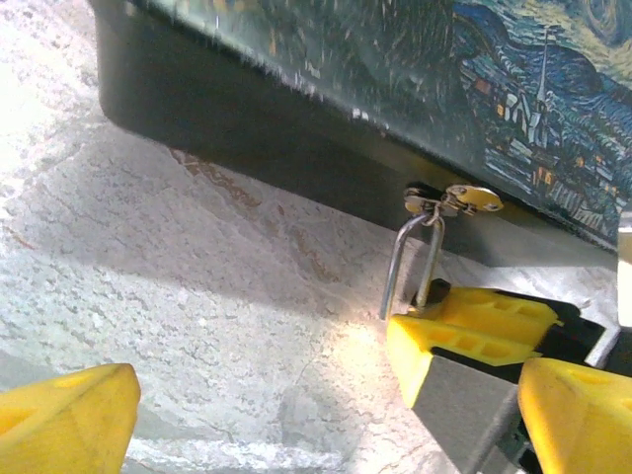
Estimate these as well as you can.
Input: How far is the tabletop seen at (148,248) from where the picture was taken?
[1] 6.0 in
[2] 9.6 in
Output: 1
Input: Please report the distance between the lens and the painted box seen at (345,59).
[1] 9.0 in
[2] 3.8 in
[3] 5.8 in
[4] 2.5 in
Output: 2
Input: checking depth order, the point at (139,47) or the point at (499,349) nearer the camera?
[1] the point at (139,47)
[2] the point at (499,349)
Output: 1
